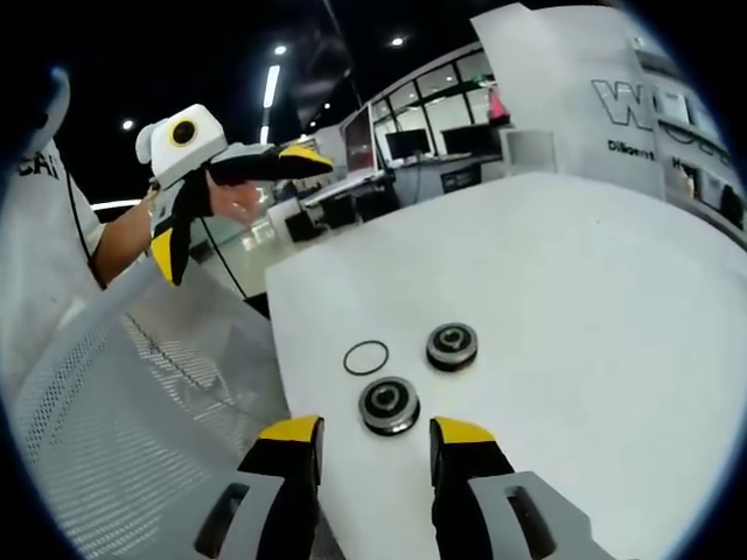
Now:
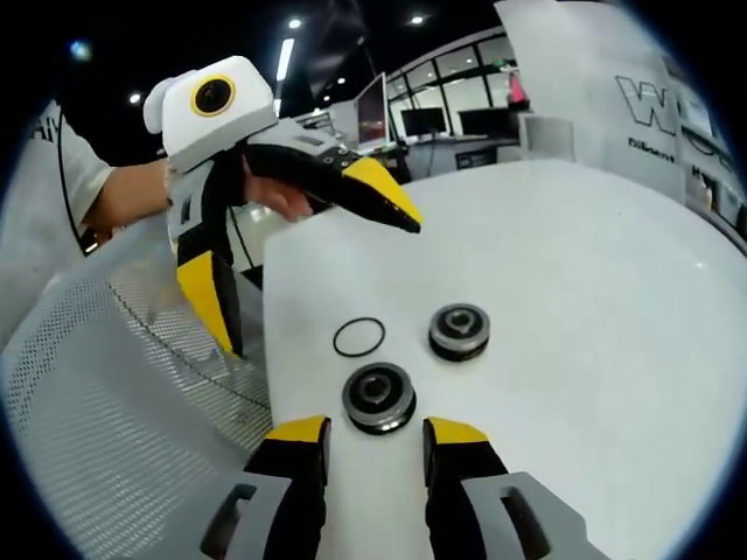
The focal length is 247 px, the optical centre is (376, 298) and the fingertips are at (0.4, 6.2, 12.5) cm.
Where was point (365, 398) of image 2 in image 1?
[378, 405]
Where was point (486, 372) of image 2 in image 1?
[480, 380]
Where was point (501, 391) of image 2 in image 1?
[492, 393]
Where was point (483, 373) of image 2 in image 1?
[478, 381]
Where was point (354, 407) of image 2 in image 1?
[368, 413]
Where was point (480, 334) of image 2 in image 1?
[469, 347]
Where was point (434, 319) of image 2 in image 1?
[430, 337]
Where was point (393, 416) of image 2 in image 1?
[401, 419]
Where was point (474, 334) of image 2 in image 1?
[464, 348]
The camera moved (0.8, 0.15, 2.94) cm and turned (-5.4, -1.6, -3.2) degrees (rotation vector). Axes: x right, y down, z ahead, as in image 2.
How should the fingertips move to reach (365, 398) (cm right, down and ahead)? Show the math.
In image 1: (378, 405)
Lens distortion: too large to triangulate
Depth by eye ≈ 13.1 cm
Right of the camera ≈ -0.6 cm
Down from the camera ≈ 5.6 cm
From the fingertips = (right, down, depth) - fingertips = (-0.6, 5.6, 13.1) - (0.4, 6.2, 12.5) = (-1.0, -0.6, 0.6) cm
Between the fingers? maybe
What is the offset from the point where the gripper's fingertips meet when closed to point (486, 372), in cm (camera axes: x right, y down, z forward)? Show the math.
In image 1: (480, 380)
Lens distortion: too large to triangulate
Depth by eye ≈ 14.6 cm
Right of the camera ≈ 7.2 cm
Down from the camera ≈ 4.9 cm
From the fingertips = (right, down, depth) - fingertips = (7.2, 4.9, 14.6) - (0.4, 6.2, 12.5) = (6.8, -1.3, 2.1) cm
Between the fingers? no
